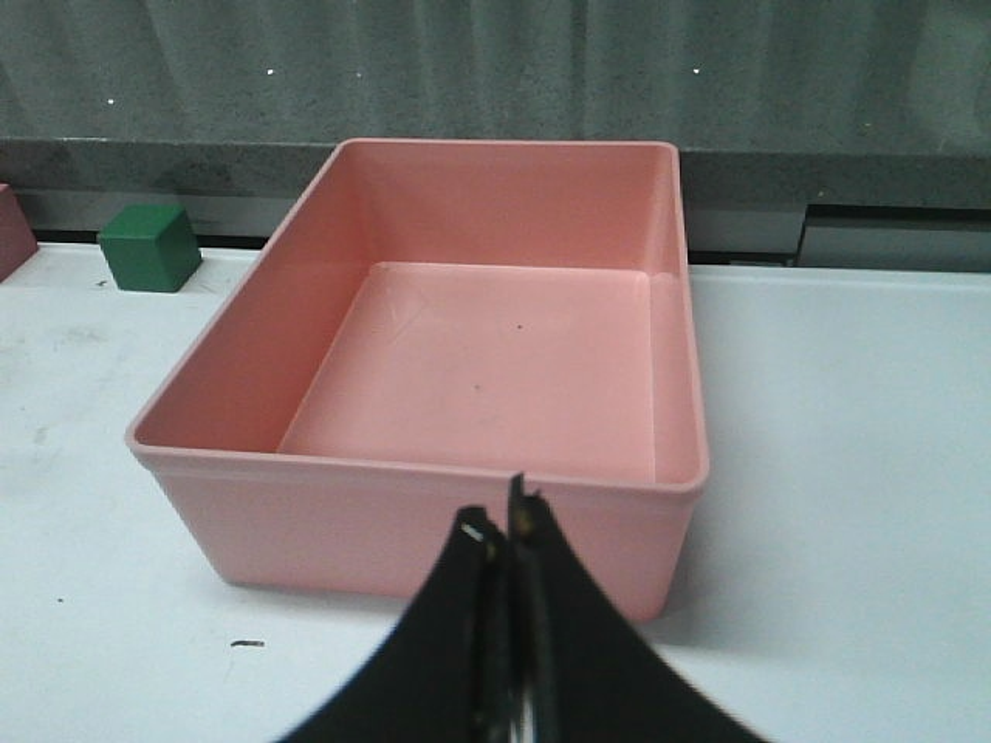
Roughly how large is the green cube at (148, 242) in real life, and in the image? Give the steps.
Physical size ≈ 7.6 cm
Edge pixels: (133, 204), (168, 292)
Size in pixels = √((168 − 133)² + (292 − 204)²) = 95 px
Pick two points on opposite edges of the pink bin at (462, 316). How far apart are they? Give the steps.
Physical size ≈ 23.7 cm
Edge pixels: (171, 375), (699, 381)
Size in pixels = √((699 − 171)² + (381 − 375)²) = 528 px
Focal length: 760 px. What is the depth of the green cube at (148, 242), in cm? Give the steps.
Distance = focal length × physical size ÷ size in pixels = 760 × 7.6 ÷ 95 = 60.8 cm
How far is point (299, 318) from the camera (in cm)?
47.6
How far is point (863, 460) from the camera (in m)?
0.43
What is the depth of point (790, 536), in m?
0.39
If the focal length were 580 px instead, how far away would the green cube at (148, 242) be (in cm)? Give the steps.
Distance = focal length × physical size ÷ size in pixels = 580 × 7.6 ÷ 95 = 46.4 cm
